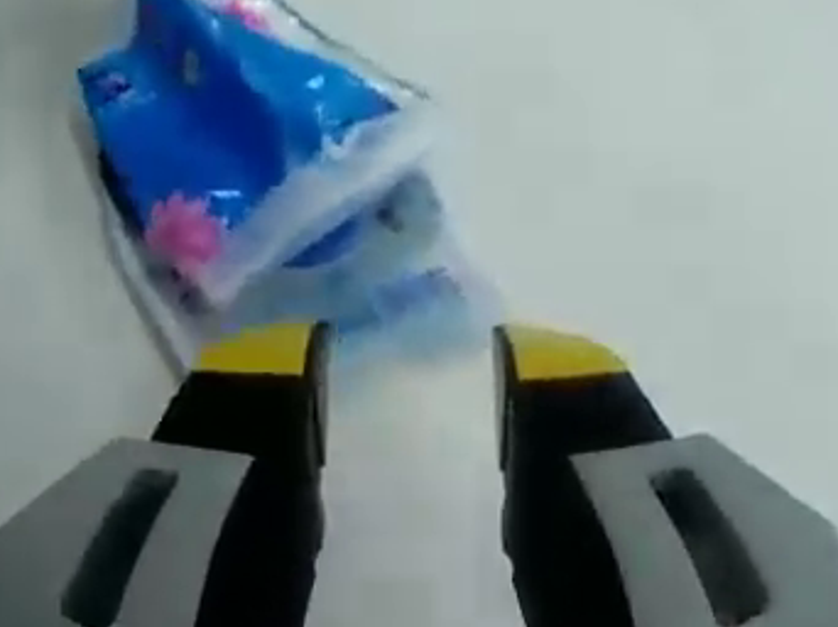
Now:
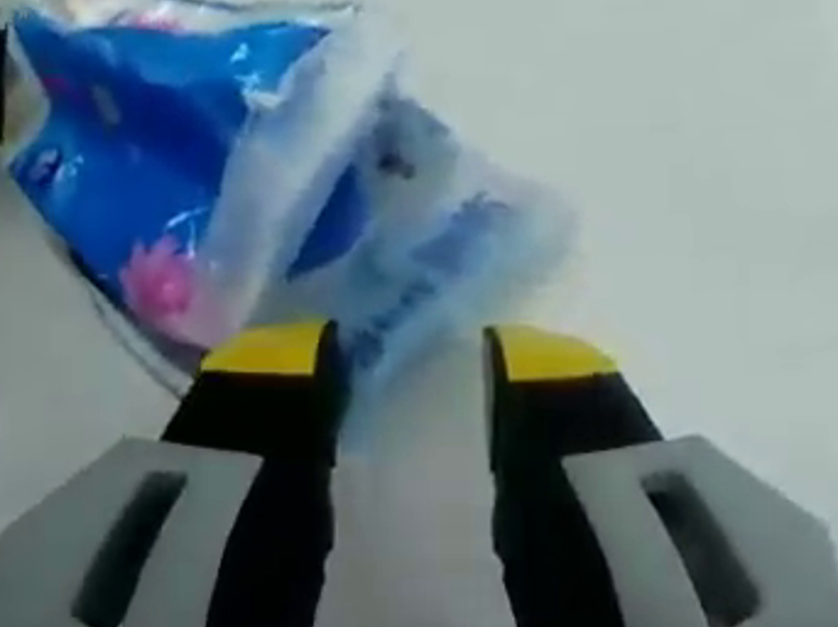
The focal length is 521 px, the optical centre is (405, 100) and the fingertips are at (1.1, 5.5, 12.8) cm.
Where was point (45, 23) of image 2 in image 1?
out of view
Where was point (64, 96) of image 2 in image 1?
[155, 42]
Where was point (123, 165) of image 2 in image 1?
[185, 122]
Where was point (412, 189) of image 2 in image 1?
[393, 241]
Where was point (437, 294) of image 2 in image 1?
[379, 327]
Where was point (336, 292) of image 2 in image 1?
[307, 291]
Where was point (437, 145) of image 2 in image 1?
[427, 217]
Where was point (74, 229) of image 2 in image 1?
[116, 144]
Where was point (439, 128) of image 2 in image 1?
[435, 204]
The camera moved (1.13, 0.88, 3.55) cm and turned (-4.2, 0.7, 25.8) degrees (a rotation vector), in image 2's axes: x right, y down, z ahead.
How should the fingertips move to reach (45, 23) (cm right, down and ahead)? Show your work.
Match in image 1: out of view, so can't triangulate
Depth ≈ 14.8 cm
Right of the camera ≈ -12.5 cm
Down from the camera ≈ -2.7 cm
From the fingertips = (right, down, depth) - fingertips = (-12.5, -2.7, 14.8) - (1.1, 5.5, 12.8) = (-13.6, -8.2, 2.0) cm
Between the fingers? no
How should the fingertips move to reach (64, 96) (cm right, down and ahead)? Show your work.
Match in image 1: (155, 42)
Lens distortion: too large to triangulate
Depth ≈ 15.1 cm
Right of the camera ≈ -11.7 cm
Down from the camera ≈ -0.1 cm
From the fingertips = (right, down, depth) - fingertips = (-11.7, -0.1, 15.1) - (1.1, 5.5, 12.8) = (-12.8, -5.6, 2.3) cm
Between the fingers? no
